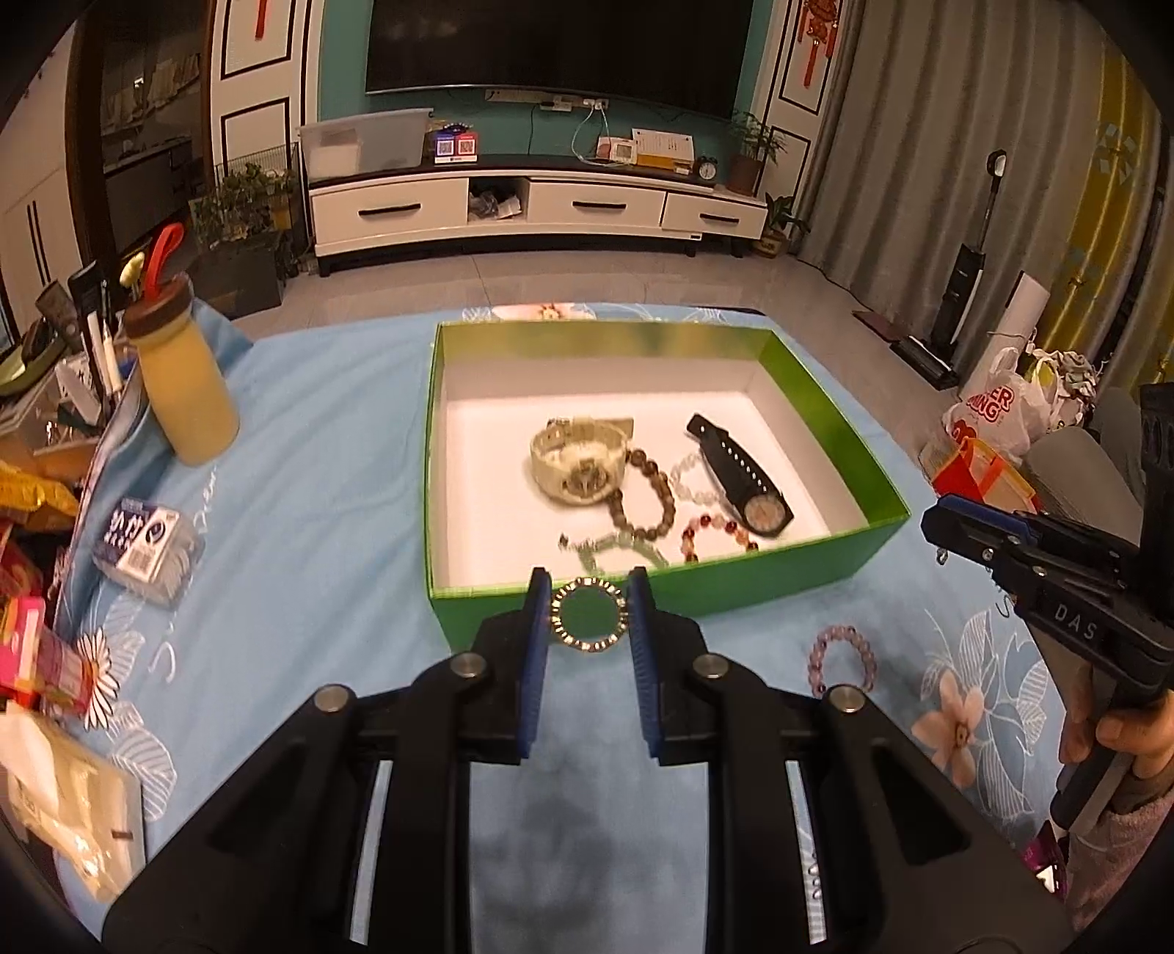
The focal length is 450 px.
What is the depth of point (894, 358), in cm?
162.5
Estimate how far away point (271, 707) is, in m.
0.168
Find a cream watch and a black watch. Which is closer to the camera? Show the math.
Cream watch: pixel (580, 463), depth ≈ 26.9 cm
Black watch: pixel (742, 470), depth ≈ 30.2 cm
Depths: 26.9 < 30.2
Closer: cream watch
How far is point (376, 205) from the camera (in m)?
1.317
